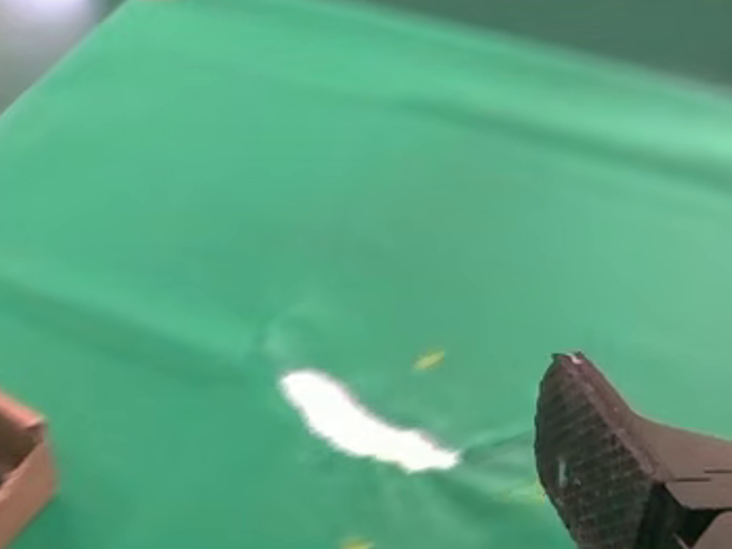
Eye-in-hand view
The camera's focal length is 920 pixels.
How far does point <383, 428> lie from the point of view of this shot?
I'd say 18.6 inches.

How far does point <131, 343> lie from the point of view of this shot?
I'd say 19.2 inches.

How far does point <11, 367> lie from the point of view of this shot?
I'd say 18.3 inches.

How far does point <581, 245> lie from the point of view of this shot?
I'd say 23.3 inches.

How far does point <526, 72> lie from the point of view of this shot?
I'd say 28.5 inches.

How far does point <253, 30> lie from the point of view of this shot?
I'd say 28.7 inches.

